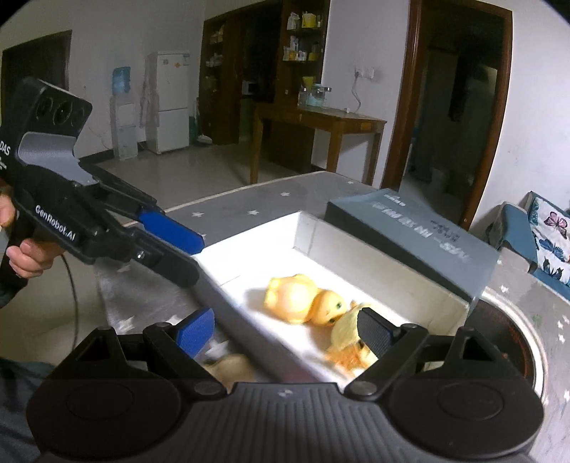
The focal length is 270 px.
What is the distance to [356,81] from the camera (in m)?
1.989

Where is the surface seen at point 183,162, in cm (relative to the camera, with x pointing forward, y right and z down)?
(290.5, -121.6, -100.1)

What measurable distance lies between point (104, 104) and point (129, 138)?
0.669 meters

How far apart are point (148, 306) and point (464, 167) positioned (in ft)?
13.112

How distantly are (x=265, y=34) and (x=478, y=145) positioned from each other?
3504mm

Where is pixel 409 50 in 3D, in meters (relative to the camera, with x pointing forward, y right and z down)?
(1.521, 1.011, -1.580)

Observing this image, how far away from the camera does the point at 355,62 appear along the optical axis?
190.2cm

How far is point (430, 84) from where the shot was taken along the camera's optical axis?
290.9cm

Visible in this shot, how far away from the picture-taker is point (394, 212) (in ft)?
1.400

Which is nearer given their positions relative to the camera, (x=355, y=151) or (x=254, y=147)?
(x=254, y=147)

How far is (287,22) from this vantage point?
2163 mm

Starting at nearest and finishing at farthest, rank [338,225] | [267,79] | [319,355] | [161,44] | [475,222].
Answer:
[319,355], [338,225], [475,222], [161,44], [267,79]

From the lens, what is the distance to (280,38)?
2.312 m

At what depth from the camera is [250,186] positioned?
2.090ft

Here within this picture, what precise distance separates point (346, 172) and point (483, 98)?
8.081 feet

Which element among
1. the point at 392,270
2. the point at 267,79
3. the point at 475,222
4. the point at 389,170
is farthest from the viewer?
the point at 267,79

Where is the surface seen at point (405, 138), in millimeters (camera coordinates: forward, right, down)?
(2007, 1062, -942)

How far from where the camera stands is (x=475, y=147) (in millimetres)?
2768

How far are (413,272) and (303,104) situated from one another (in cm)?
215.0

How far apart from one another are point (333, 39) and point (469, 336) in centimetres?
274.9

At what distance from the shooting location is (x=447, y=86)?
2.779 meters

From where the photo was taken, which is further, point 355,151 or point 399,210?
point 355,151
